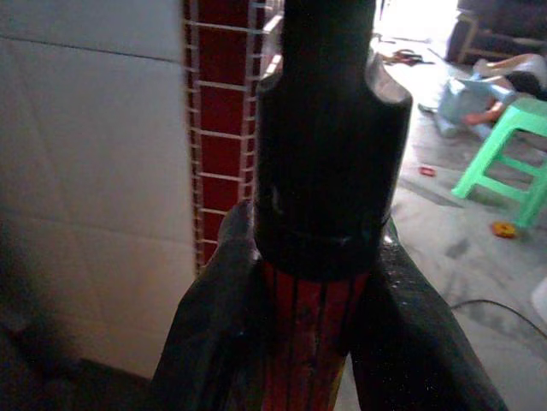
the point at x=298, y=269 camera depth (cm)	6
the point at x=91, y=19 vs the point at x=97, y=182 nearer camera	point at x=91, y=19
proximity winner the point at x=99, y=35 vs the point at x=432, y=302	point at x=432, y=302
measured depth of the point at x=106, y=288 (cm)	54
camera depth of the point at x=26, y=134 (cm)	38
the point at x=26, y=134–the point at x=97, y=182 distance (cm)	9
